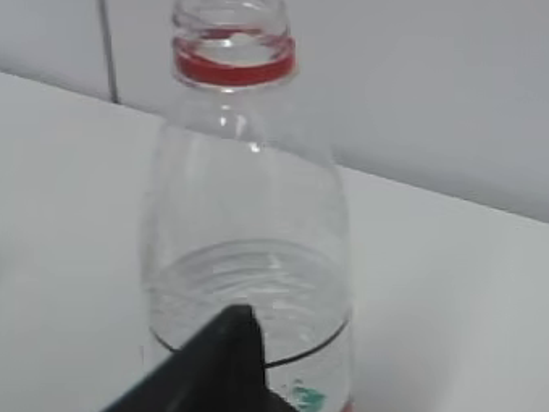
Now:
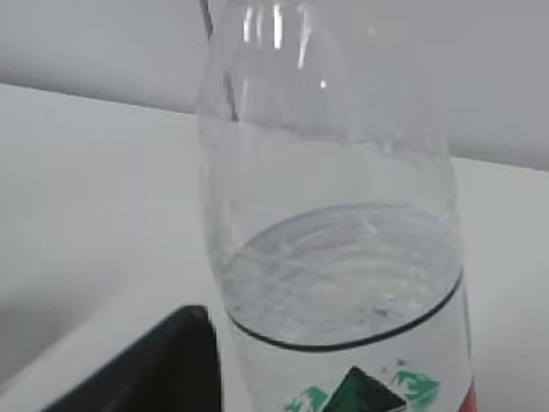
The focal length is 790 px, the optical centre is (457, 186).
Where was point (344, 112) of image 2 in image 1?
[271, 190]
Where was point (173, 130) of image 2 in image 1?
[66, 111]
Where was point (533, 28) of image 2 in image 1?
[424, 61]
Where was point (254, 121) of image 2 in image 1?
[198, 193]
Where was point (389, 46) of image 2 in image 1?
hidden
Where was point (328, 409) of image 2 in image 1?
out of view
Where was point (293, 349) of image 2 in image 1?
hidden
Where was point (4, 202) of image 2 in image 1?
out of view
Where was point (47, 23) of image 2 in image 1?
out of view
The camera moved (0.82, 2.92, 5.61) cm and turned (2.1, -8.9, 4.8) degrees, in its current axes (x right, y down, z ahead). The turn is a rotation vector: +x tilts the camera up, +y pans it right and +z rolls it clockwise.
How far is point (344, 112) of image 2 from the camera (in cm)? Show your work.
Same point in image 1: (271, 190)
Lens distortion: small
With the camera's turn undone = (271, 190) rotated by (-2.1, 8.9, -4.8) degrees = (399, 229)
Disparity in y = 229 - 112 = 117 px
Pixels from centre = 229 - 186 = 43 px
Depth = (focal length × move down - pixels from centre × move ahead) / disparity = (790 × 2.92 - 43 × 5.61) / 117 = (2306.8 - 241.23) / 117 = 2065.57 / 117 = 17.7 cm
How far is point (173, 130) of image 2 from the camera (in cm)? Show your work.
Same point in image 1: (66, 111)
Lens distortion: small
With the camera's turn undone = (66, 111) rotated by (-2.1, 8.9, -4.8) degrees = (206, 170)
Disparity in y = 170 - 130 = 40 px
Pixels from centre = 170 - 186 = -16 px
Depth = (focal length × move down - pixels from centre × move ahead) / disparity = (790 × 2.92 - (-16) × 5.61) / 40 = (2306.8 - (-89.76)) / 40 = 2396.56 / 40 = 59.9 cm
